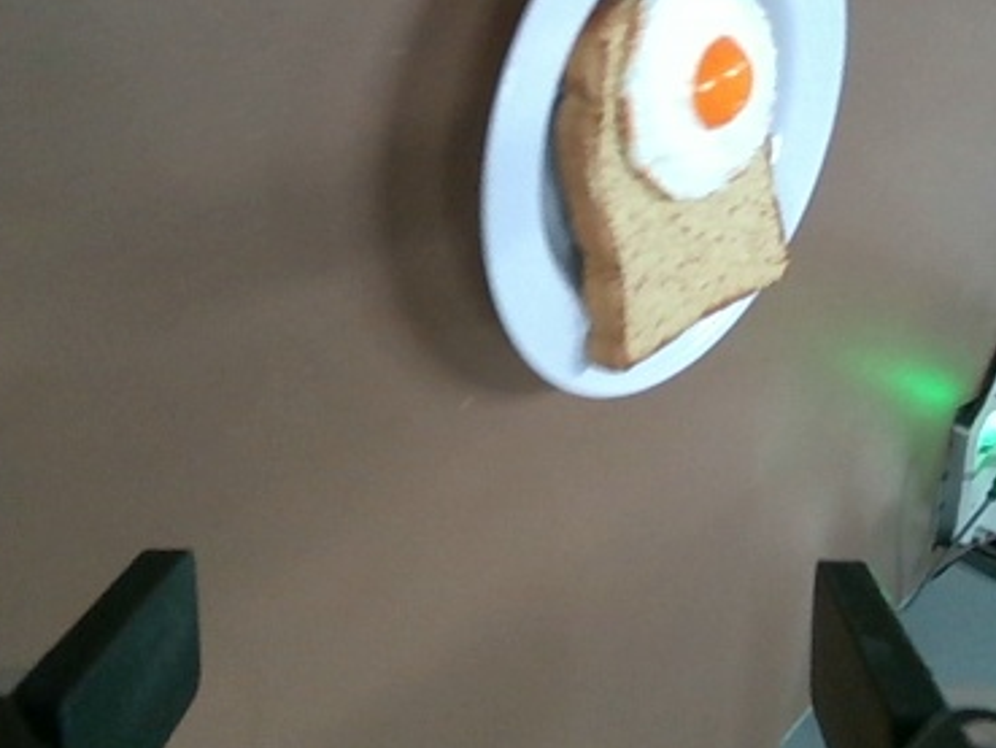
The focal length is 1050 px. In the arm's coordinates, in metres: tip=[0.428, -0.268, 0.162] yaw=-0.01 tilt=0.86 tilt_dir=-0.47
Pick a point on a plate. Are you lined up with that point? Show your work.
Plate: at (522, 182)
Spot straight below the gripper: (61, 279)
Error right in the image ≈ 0.141 m
Error up in the image ≈ -0.009 m, ignoring height (the point only appears above the landing spot because of the viewpoint)
Image right, in the arm's axes = (cos(yaw), sin(yaw)) = (cos(-0.01), sin(-0.01)) = (1.000, -0.010)
Image up, in the arm's axes = (-sin(yaw), cos(yaw)) = (0.010, 1.000)
Move = error right × image right + error up × image up = 0.141 × (1.000, -0.010) + (-0.009) × (0.010, 1.000) = (0.141, -0.010) m
New position = tip + move = (0.428, -0.268) + (0.141, -0.010) = (0.569, -0.278) m
Length of the move = √(0.141² + (-0.010)²) = 0.141 m
Lined up (within 0.02 m)? 0.141 ≥ 0.02, so no
